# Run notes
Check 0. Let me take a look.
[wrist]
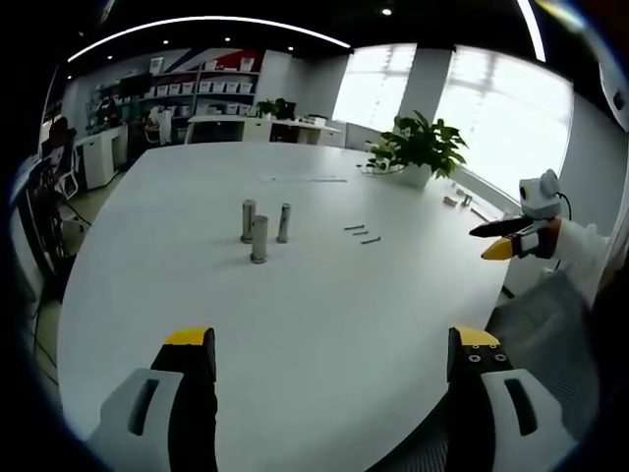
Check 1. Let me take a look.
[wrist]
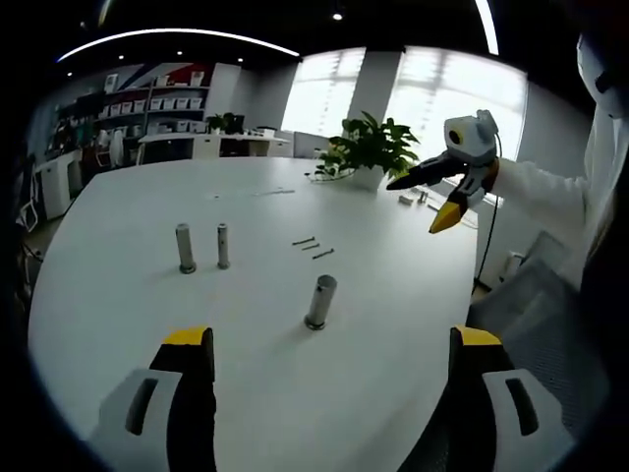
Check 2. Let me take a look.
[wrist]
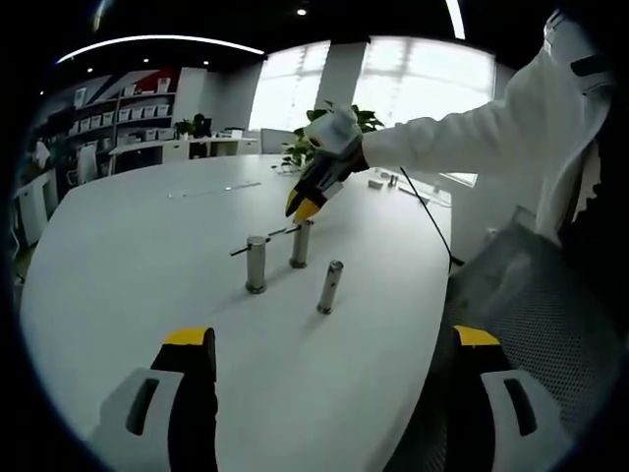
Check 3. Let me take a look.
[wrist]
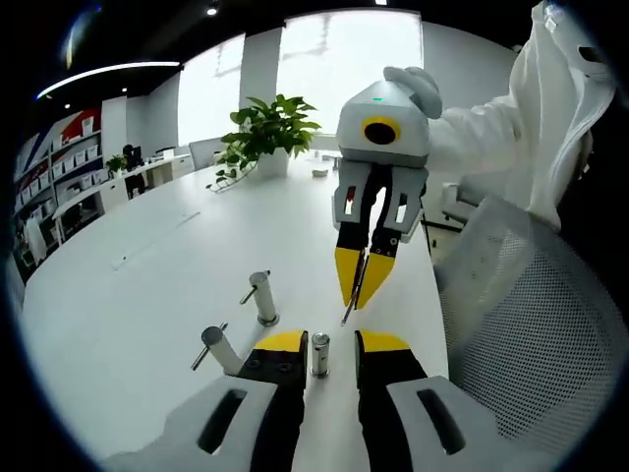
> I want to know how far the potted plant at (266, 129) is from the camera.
0.71m
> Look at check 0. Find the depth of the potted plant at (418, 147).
0.80m
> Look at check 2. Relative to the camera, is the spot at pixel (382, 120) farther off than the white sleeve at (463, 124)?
Yep
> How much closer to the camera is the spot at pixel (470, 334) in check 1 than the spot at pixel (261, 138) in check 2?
1.47m
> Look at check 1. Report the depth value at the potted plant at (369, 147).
0.84m
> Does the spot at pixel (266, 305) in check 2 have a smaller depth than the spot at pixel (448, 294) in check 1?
Yep
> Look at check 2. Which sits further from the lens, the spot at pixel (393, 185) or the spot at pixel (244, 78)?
The spot at pixel (244, 78)
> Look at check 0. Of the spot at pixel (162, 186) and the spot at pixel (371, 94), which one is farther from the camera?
The spot at pixel (371, 94)
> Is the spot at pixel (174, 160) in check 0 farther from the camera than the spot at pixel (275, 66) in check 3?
Nope
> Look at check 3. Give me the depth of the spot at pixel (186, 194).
0.65m
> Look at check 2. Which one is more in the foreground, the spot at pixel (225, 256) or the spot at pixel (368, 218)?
The spot at pixel (225, 256)
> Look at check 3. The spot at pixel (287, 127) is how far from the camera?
0.75m
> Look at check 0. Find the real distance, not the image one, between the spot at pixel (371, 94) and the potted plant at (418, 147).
3.19m
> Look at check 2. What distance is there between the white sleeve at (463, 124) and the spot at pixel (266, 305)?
0.37m
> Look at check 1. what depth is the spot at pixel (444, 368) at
0.19m
